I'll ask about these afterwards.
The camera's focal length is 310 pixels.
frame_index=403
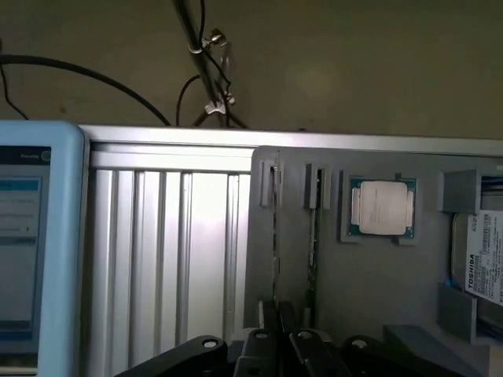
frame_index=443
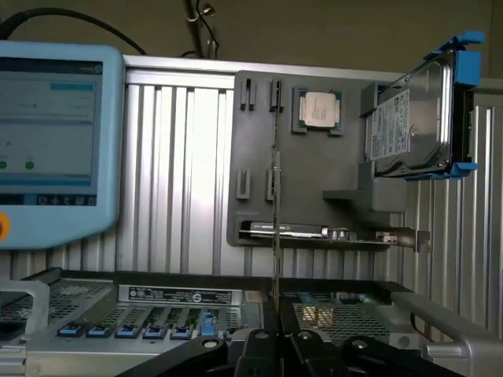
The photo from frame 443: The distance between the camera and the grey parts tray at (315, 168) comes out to 38.8 centimeters.
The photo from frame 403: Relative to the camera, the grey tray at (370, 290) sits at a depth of 25.6 centimeters.
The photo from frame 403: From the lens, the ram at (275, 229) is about 25.6 centimeters away.
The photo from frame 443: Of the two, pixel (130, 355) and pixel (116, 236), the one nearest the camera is pixel (130, 355).
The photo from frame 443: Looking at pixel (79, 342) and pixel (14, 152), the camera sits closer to pixel (79, 342).
